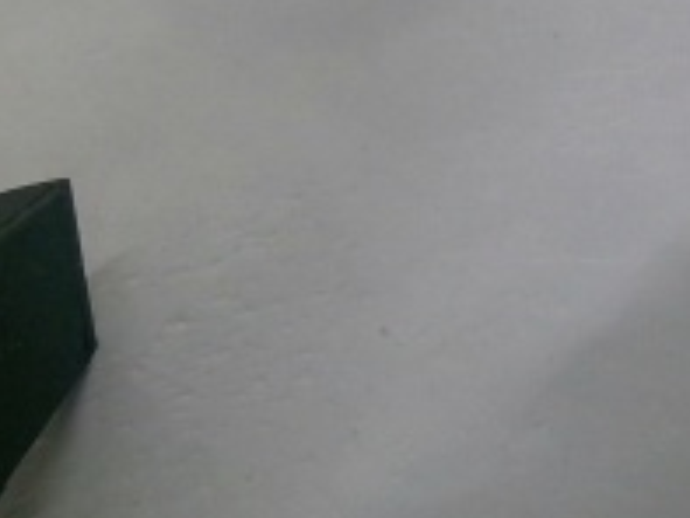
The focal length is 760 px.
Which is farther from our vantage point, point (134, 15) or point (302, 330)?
point (134, 15)

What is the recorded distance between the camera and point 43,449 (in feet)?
0.315

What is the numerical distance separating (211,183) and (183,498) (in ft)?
0.139

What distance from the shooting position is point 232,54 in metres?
0.117

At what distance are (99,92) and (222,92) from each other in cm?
1.8

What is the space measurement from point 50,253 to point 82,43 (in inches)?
1.94

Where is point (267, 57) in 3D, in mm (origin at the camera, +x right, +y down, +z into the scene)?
(-12, -31, 116)

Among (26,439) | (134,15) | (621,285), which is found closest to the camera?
(26,439)

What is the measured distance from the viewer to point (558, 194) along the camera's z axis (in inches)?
4.15

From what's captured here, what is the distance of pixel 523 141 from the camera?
4.29 inches

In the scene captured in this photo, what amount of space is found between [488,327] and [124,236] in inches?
2.00

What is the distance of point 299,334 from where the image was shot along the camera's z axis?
3.93 inches

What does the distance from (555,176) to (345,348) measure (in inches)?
1.52

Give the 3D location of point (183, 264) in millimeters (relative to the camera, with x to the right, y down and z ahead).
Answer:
(-21, 1, 104)

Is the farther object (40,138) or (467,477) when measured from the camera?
(40,138)

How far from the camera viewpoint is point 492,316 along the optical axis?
0.326ft

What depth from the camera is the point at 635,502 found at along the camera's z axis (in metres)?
0.090

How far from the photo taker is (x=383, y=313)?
0.329 feet

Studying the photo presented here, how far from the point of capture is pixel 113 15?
12.0 centimetres

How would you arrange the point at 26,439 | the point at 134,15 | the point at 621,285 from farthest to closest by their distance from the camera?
the point at 134,15 > the point at 621,285 > the point at 26,439

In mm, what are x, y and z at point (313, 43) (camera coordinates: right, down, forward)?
(-5, -33, 117)
